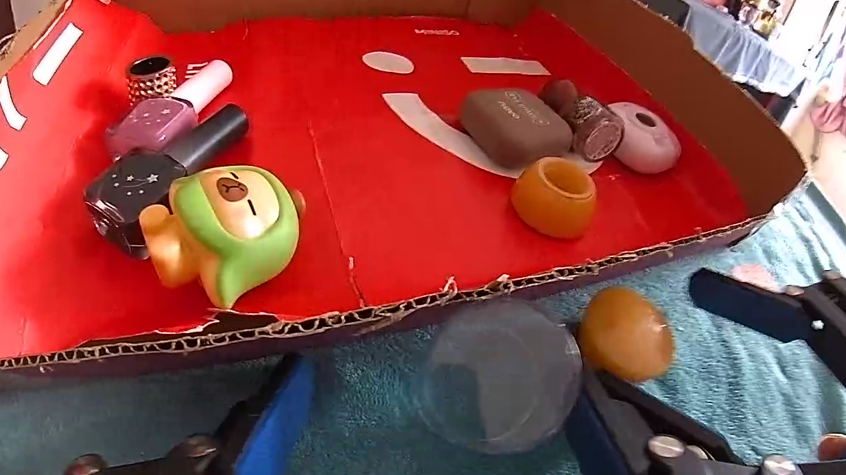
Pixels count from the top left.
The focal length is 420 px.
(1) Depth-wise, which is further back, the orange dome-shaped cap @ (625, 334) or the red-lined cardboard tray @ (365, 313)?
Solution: The orange dome-shaped cap is further away.
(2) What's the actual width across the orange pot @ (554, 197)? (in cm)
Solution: Around 3.6cm across.
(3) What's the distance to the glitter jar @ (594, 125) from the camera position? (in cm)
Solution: Somewhere near 19.5cm.
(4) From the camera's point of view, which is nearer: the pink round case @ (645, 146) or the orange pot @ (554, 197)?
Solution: I'd say the orange pot.
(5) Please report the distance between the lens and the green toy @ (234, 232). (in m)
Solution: Around 0.105m.
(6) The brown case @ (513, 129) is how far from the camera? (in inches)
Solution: Approximately 7.3in.
